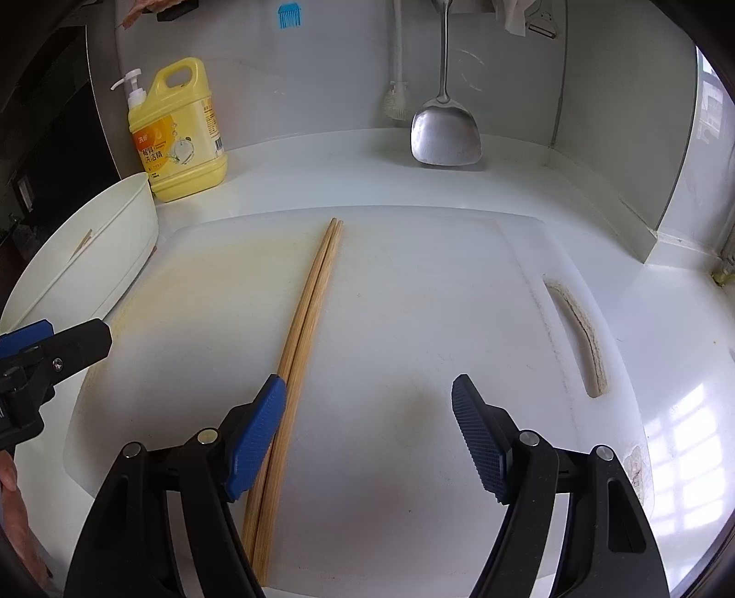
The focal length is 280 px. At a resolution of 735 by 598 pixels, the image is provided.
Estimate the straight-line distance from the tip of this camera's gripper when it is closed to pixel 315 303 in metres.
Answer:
0.07

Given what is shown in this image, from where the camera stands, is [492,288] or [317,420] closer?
[317,420]

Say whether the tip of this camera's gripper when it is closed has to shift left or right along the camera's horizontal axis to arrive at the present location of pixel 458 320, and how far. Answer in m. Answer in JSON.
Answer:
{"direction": "right", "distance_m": 0.050}

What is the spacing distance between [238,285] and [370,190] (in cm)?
18.2

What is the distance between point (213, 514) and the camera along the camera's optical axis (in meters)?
0.04

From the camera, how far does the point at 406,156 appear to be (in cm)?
36.5

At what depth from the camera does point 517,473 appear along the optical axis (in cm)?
6.2

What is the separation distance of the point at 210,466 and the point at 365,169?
356 mm

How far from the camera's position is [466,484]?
100mm

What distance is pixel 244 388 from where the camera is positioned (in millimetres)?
133

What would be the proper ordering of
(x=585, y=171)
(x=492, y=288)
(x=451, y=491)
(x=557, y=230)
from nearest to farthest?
1. (x=451, y=491)
2. (x=492, y=288)
3. (x=557, y=230)
4. (x=585, y=171)

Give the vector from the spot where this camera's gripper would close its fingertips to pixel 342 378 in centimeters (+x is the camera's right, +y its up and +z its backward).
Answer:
(-1.4, 0.5, -0.6)

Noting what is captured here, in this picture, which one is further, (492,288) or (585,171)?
(585,171)

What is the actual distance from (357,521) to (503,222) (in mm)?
244

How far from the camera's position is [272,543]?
0.276ft

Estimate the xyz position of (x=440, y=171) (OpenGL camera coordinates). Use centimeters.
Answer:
(9.2, 18.6, -32.7)

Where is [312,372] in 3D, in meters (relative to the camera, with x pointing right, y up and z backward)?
(-0.029, -0.029, -0.138)

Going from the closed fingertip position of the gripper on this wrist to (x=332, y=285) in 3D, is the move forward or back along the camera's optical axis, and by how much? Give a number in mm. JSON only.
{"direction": "forward", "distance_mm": 47}

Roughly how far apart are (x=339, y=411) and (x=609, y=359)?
0.553 ft

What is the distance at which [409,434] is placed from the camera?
0.381 ft

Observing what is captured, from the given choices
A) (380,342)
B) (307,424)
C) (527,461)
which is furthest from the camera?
(380,342)

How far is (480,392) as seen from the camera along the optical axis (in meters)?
0.13

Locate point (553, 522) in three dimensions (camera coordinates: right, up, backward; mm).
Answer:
(83, -93, -80)

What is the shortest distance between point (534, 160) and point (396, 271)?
40.2 cm

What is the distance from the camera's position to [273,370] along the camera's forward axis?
0.459 ft

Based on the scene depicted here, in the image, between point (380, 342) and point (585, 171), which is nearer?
point (380, 342)

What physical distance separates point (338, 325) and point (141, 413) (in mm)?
136
